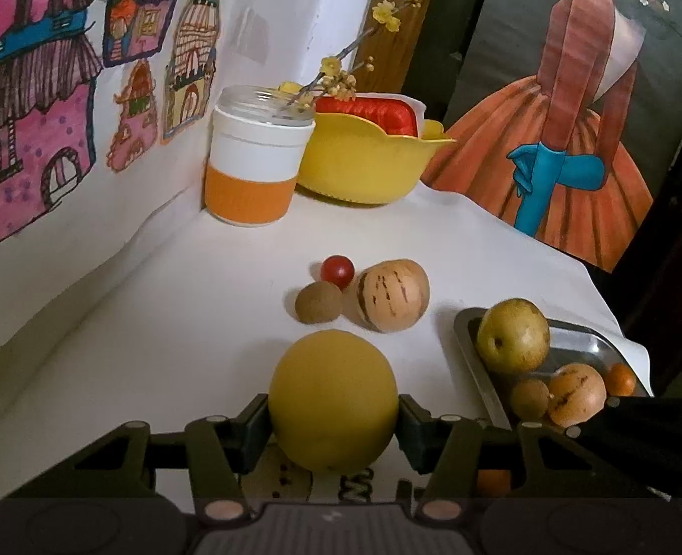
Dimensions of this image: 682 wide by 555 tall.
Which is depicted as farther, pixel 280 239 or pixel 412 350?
pixel 280 239

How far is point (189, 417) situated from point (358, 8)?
0.534m

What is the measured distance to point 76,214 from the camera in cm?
13.9

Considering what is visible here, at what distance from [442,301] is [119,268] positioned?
9.47 inches

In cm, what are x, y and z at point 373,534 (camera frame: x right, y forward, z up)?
(0.5, 4.9, -4.0)

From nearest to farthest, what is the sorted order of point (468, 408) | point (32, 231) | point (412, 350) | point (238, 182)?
1. point (32, 231)
2. point (468, 408)
3. point (412, 350)
4. point (238, 182)

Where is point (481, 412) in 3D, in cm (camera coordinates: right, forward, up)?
(8.6, 20.3, -8.0)

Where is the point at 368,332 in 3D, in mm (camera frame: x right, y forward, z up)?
(18, 237, -35)

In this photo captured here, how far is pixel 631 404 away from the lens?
12.6cm

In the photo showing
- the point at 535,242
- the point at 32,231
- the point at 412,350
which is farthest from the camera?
the point at 535,242

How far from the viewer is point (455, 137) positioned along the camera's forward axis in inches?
27.87

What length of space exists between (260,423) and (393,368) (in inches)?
4.50

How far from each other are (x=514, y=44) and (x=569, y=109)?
18.3 cm

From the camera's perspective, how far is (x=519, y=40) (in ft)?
1.874

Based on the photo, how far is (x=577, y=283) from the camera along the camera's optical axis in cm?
43.1

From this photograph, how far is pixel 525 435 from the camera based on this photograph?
0.287 ft

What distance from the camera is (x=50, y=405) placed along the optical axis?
4.98 inches

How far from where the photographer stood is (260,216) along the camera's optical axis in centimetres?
30.4

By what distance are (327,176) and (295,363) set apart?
10.15 inches

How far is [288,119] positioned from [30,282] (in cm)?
21.5

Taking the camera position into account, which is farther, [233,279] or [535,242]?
[535,242]

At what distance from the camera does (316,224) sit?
0.342m

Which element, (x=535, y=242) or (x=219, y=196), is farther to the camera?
(x=535, y=242)
